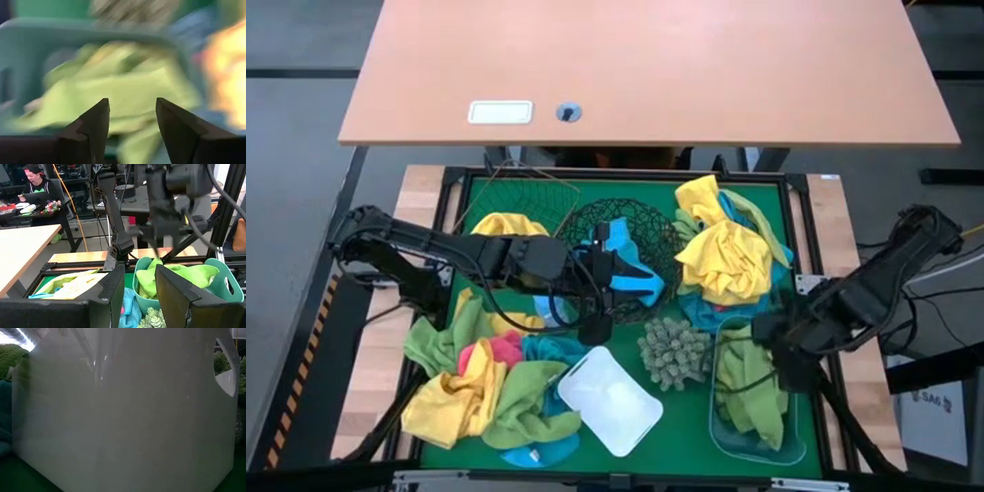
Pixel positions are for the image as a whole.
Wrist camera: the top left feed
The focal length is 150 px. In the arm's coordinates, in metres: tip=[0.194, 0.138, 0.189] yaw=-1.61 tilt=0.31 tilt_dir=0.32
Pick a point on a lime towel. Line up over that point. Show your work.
Lime towel: at (124, 88)
Going straight down, the gripper lands at: (134, 92)
Error right in the picture: about -0.013 m
Error up in the picture: about 0.003 m
Picture right, in the arm's axes = (cos(yaw), sin(yaw)) = (cos(-1.61), sin(-1.61)) = (-0.039, -0.999)
Picture up, in the arm's axes = (-sin(yaw), cos(yaw)) = (0.999, -0.039)
Move = error right * picture right + error up * picture up = -0.013 * (-0.039, -0.999) + 0.003 * (0.999, -0.039) = (0.004, 0.013) m
New position = tip + move = (0.194, 0.138) + (0.004, 0.013) = (0.198, 0.151) m
Length of the move = sqrt(0.004^2 + 0.013^2) = 0.014 m
Lined up before moving (within 0.02 m)? 0.014 < 0.02, so yes
